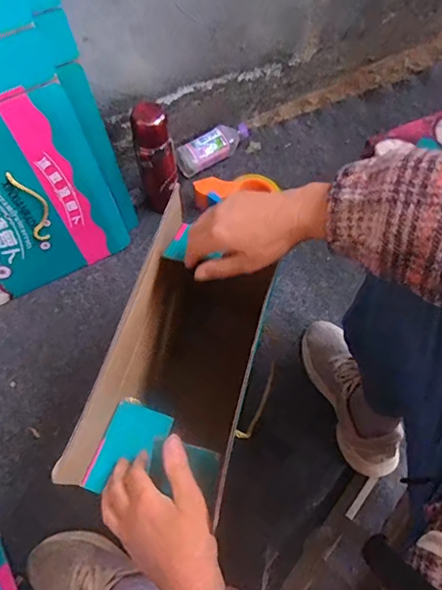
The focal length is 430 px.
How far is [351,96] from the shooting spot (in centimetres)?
104.1

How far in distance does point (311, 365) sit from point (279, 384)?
0.064 metres

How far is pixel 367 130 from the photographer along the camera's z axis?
1023 millimetres

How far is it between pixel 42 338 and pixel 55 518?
30.1cm

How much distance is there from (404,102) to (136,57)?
0.682 metres

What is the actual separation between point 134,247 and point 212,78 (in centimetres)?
36.1

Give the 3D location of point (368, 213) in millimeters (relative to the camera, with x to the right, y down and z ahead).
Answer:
(121, -67, 355)

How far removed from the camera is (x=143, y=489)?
387 millimetres

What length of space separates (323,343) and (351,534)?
11.30 inches

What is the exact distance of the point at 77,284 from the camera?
836 millimetres

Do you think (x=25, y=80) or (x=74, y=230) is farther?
(x=74, y=230)

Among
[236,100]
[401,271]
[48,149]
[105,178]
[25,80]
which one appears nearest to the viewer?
[401,271]

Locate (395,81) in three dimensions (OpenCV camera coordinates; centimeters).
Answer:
(42.1, -51.3, 104.9)

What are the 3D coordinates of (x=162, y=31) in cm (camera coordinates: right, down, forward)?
(-9.6, -42.7, 70.6)

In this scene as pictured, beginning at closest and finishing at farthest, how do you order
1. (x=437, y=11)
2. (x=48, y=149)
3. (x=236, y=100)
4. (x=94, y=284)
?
(x=48, y=149)
(x=94, y=284)
(x=236, y=100)
(x=437, y=11)

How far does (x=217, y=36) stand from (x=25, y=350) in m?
0.657

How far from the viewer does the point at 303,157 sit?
38.49 inches

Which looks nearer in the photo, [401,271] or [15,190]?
[401,271]

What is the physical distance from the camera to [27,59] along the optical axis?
57.9cm

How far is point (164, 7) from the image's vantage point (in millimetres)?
674

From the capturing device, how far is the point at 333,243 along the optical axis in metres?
0.380

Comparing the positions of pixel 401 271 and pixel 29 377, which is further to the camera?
pixel 29 377

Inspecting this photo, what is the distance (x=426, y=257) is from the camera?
333mm
